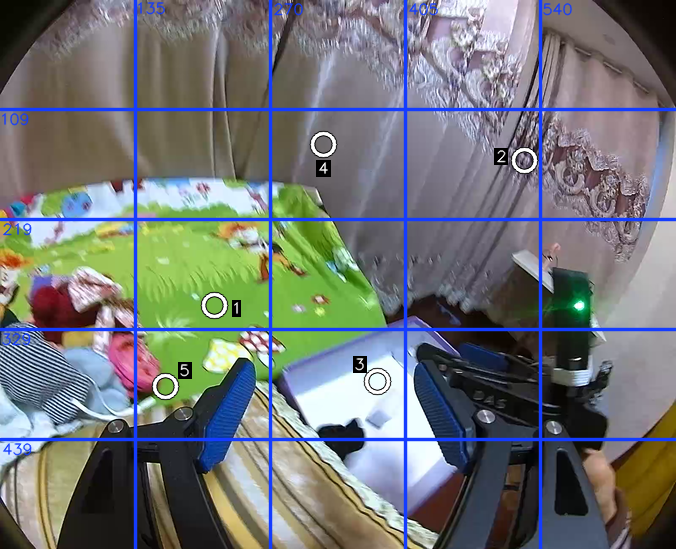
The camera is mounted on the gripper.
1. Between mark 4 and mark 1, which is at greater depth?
mark 4
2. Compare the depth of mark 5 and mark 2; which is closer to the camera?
mark 5
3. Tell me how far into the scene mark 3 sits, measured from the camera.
47 cm
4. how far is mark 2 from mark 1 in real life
176 cm
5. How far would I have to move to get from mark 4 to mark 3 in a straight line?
65 cm
